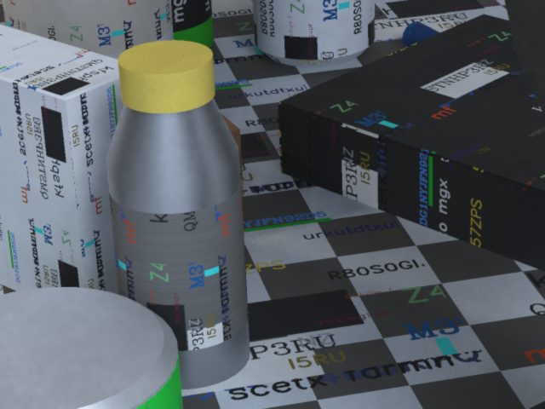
| nearer of pixel x=219, y=81 and pixel x=69, y=256 | pixel x=69, y=256 |
| pixel x=363, y=67 depth estimate | 707 mm |
| range to the bottle near x=180, y=207 | 510 mm |
| camera-to-pixel x=35, y=282 distance | 593 mm |
